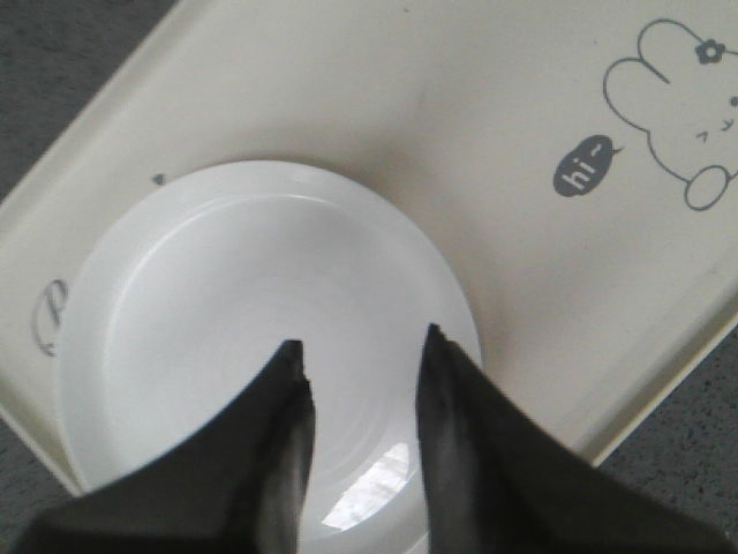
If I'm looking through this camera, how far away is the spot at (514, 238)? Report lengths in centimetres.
~24.6 centimetres
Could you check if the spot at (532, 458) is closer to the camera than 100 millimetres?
Yes
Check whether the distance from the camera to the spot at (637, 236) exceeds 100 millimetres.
Yes
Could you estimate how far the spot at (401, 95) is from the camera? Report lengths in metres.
~0.257 metres
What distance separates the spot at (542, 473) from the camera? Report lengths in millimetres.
~72 millimetres
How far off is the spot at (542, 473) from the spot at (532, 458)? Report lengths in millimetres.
~4 millimetres
